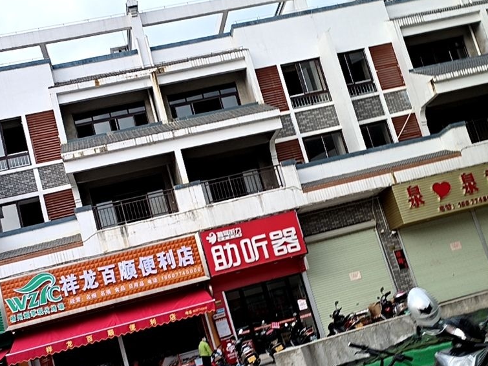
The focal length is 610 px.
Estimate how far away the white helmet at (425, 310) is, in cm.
504.3
